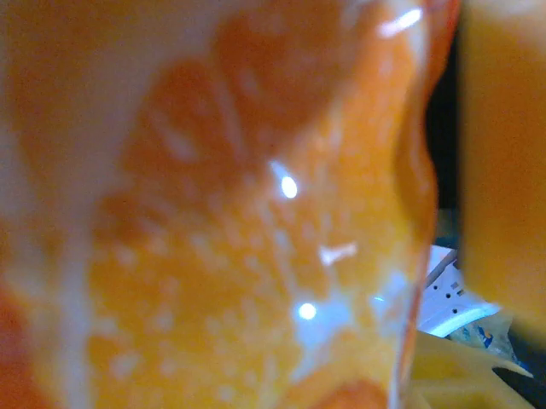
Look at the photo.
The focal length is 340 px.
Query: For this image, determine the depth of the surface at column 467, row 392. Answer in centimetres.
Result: Roughly 6 cm from the viewpoint.
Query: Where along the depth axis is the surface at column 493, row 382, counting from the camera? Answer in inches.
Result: About 2 in.
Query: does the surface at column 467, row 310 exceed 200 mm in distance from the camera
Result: Yes.
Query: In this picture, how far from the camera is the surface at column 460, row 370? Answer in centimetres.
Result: I'd say 6 cm.
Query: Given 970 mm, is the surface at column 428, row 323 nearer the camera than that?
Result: Yes.
